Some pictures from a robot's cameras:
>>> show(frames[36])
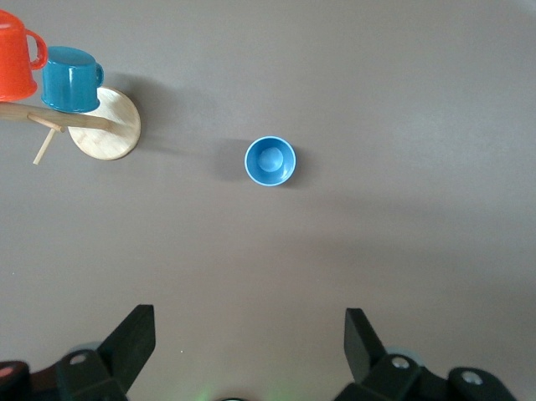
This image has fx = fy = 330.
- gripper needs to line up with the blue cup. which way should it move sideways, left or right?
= left
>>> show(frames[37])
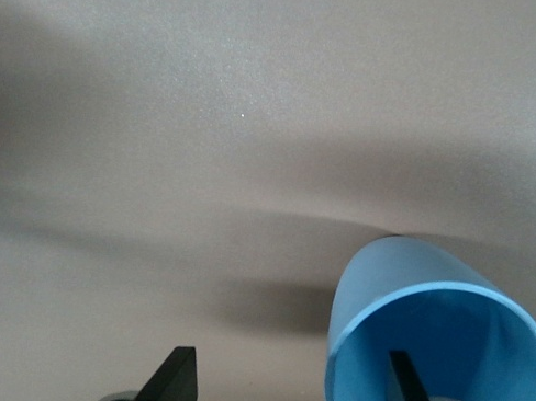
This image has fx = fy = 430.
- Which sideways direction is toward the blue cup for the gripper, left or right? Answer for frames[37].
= right
